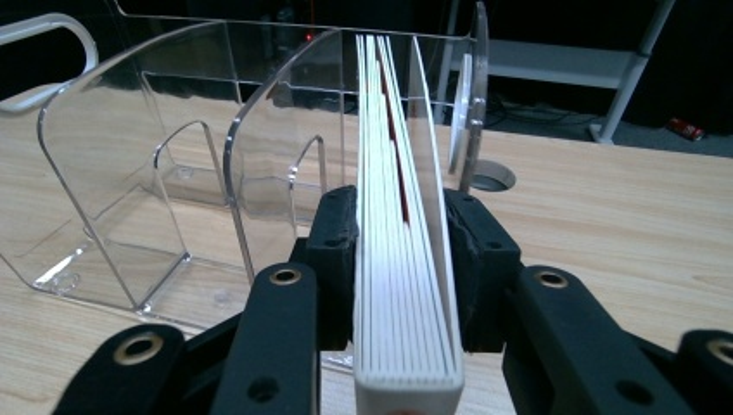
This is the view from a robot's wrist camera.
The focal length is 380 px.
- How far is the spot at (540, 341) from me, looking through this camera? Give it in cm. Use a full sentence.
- In camera coordinates, the spot at (540, 341) has a depth of 6.0 centimeters.
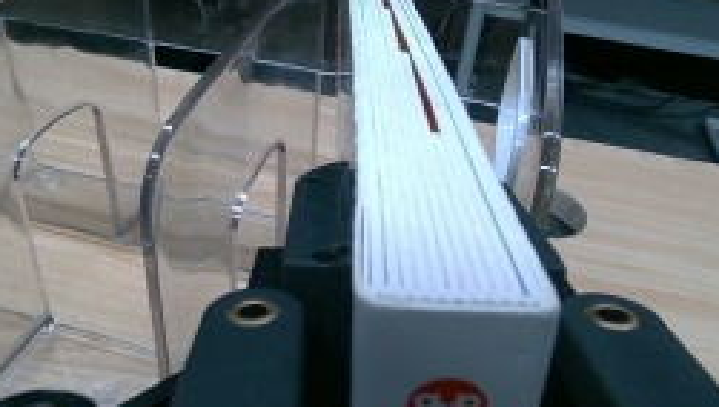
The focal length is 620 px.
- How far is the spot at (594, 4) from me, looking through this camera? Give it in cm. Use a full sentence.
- In camera coordinates, the spot at (594, 4) has a depth of 156.4 centimeters.
